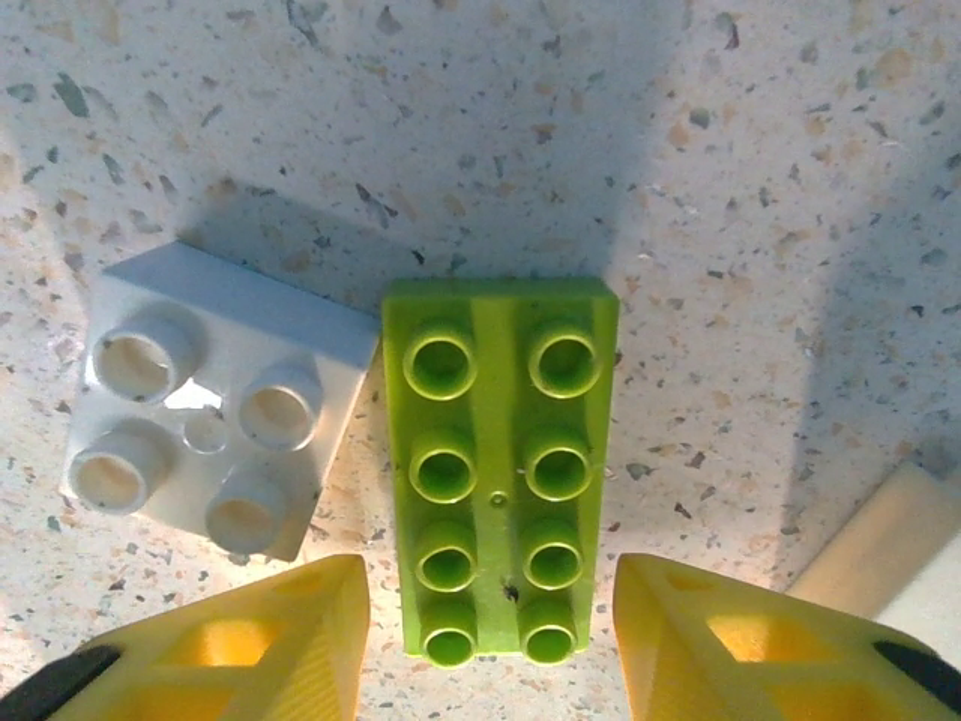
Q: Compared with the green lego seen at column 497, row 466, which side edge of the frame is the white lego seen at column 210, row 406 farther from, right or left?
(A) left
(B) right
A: B
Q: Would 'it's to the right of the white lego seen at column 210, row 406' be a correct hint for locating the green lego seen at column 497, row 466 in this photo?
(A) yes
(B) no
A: A
